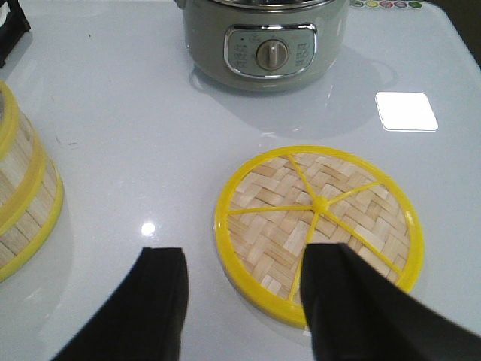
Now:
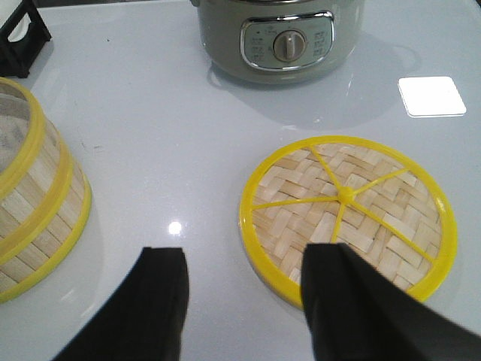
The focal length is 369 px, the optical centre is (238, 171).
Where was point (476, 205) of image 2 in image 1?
[443, 220]
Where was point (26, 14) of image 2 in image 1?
[6, 3]
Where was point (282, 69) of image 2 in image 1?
[264, 77]
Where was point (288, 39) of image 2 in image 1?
[272, 48]
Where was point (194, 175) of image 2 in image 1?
[171, 177]
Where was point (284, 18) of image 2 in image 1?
[268, 27]
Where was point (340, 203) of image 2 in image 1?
[314, 212]
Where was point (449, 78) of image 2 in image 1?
[424, 95]
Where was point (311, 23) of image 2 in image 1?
[294, 34]
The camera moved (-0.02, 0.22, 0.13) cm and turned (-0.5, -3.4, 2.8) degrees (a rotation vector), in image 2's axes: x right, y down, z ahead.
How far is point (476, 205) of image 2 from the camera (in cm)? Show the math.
Match in image 1: (443, 220)
Lens distortion: small
Without the rotation = (443, 220) rotated by (0.5, 3.4, -2.8) degrees = (475, 207)
Disparity in y = 207 - 205 = 2 px, too small to triangulate
Depth ≈ 41.7 cm
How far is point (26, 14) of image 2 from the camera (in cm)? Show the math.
Match in image 1: (6, 3)
Lens distortion: small
Without the rotation = (6, 3) rotated by (0.5, 3.4, -2.8) degrees = (27, 16)
Disparity in y = 16 - 14 = 2 px, too small to triangulate
Depth ≈ 65.0 cm
